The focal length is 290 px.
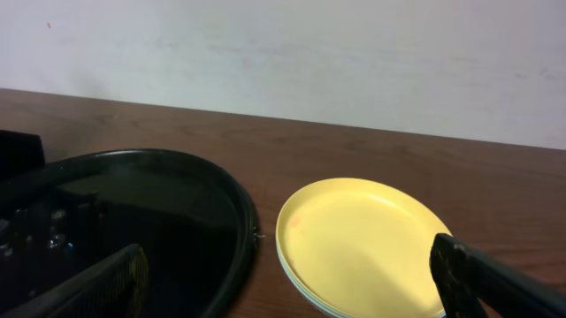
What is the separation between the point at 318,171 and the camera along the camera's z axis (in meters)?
0.46

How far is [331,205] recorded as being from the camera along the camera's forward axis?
359 millimetres

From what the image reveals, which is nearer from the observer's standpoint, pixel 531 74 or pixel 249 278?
pixel 249 278

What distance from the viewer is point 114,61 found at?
640mm

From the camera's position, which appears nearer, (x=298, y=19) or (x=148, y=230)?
(x=148, y=230)

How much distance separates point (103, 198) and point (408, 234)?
0.39 m

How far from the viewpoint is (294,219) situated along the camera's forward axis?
33.5 centimetres

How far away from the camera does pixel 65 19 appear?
0.61 metres

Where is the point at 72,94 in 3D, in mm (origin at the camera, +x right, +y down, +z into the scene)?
(-523, -158, 713)

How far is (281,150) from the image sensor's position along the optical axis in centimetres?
51.3

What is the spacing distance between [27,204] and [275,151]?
351 millimetres

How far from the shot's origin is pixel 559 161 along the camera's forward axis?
51.3 centimetres

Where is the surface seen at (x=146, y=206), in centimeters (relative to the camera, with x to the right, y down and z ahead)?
(-17.1, 6.2, 36.5)

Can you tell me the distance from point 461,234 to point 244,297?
0.878ft

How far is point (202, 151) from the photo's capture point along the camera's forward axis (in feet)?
1.63

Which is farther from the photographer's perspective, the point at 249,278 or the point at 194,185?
the point at 194,185

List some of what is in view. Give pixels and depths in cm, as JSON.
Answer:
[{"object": "plates", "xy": [358, 252], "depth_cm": 30.9}]

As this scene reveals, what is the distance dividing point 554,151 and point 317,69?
0.48 metres
